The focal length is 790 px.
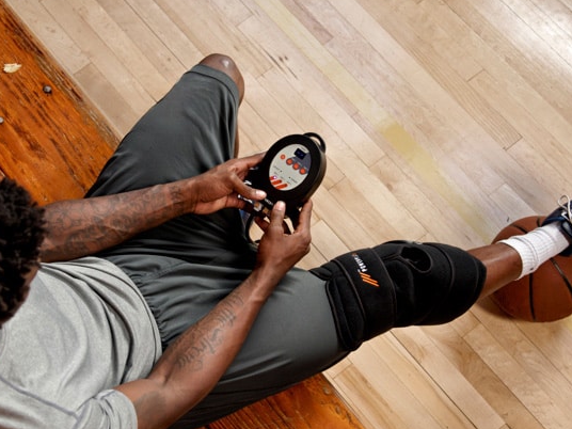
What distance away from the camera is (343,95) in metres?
2.22

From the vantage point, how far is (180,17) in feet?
7.44

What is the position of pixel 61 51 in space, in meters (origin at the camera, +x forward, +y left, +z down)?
(2.20, 0.63, -0.46)

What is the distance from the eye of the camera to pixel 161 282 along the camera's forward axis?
4.66ft

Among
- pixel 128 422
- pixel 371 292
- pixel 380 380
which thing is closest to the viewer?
pixel 128 422

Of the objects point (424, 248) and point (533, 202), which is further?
point (533, 202)

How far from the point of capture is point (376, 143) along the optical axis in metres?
2.18

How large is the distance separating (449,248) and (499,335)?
0.52 metres

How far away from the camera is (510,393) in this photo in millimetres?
2003

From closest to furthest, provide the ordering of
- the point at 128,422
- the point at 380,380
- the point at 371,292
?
the point at 128,422, the point at 371,292, the point at 380,380

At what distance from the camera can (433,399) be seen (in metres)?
1.99

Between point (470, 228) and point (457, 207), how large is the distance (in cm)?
7

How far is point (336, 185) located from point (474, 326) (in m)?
0.51

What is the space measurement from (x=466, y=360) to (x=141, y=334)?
3.30 ft

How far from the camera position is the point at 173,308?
1.40 meters

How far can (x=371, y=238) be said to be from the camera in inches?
82.5

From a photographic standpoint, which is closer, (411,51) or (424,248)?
(424,248)

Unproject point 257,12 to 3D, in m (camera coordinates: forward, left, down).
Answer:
(2.29, 0.08, -0.58)

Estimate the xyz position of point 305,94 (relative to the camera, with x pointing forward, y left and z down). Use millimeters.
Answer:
(2214, -54, -334)

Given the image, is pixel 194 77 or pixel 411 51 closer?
pixel 194 77

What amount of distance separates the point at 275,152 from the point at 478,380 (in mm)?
871

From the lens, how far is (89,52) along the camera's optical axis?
222 centimetres

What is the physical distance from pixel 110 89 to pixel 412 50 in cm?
86
